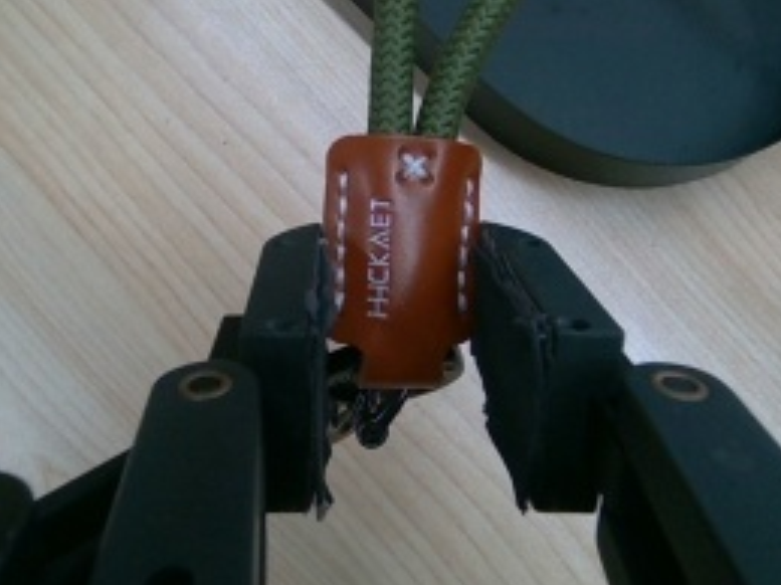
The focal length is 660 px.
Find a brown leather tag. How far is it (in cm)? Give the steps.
Location: (402, 179)
Edge pixels: (393, 388), (404, 135)
Span in pixels = √((404 - 393)² + (388 - 135)²) = 253 px
Physical span ≈ 3.3 cm
Depth = focal length × physical span / span in pixels = 660 × 3.3 / 253 = 8.6 cm
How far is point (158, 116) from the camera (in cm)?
23.2
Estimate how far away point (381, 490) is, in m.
0.207
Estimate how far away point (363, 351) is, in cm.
8.8
